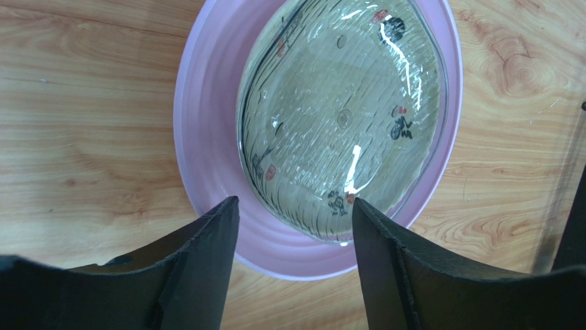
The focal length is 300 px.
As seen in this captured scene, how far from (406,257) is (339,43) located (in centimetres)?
13.2

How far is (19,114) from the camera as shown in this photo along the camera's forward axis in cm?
12.0

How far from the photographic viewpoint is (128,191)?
14.8 cm

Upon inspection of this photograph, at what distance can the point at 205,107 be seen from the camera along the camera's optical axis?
0.14 m

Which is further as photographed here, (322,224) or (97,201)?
(322,224)

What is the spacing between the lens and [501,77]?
0.29m

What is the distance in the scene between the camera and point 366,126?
19.9 centimetres

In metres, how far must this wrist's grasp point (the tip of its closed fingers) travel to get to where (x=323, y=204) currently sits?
0.05

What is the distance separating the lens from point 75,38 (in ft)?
0.40

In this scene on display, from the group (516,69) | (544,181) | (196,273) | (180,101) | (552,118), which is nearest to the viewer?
(196,273)

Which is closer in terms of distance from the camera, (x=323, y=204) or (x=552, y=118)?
(x=323, y=204)

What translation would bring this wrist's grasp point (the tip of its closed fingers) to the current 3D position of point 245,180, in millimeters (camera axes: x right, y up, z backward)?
(-27, 12, -12)

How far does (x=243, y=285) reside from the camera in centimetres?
19.8

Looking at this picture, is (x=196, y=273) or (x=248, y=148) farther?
(x=248, y=148)

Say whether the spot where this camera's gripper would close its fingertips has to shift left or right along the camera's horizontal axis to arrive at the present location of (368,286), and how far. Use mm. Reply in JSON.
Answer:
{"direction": "right", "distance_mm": 27}

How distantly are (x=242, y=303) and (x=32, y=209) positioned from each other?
0.13 meters

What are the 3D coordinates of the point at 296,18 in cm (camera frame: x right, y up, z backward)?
(0.0, 7.3, -14.4)

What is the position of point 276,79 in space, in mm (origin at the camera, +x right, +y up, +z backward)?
(-11, 45, -153)

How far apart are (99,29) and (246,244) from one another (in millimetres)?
122

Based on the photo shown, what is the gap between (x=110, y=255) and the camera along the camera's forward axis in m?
0.15

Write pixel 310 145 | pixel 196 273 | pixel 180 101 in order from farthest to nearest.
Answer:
1. pixel 310 145
2. pixel 180 101
3. pixel 196 273

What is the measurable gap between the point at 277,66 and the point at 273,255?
0.10 metres

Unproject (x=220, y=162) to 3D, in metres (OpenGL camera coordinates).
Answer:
(-0.038, 0.002, -0.149)

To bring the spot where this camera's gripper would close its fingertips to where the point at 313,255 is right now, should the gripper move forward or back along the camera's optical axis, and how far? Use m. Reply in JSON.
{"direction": "forward", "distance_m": 0.044}

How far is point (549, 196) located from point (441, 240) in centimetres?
24.5

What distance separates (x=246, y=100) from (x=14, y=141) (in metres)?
0.10

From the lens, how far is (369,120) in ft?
0.65
